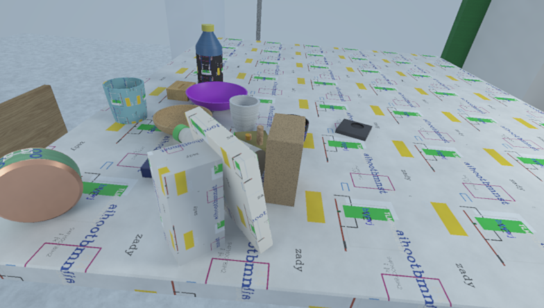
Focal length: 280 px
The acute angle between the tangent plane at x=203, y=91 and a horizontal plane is 47 degrees.
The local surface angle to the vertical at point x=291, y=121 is 90 degrees.
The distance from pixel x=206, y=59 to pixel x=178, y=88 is 0.098 m.
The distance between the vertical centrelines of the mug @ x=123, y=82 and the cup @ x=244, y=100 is 0.236 m.
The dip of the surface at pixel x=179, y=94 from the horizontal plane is 90 degrees.
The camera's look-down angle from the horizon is 33 degrees.
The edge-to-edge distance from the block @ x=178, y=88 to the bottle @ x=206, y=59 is 0.009 m.
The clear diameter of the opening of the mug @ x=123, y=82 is 0.067 m.
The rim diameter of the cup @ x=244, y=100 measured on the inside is 0.051 m.
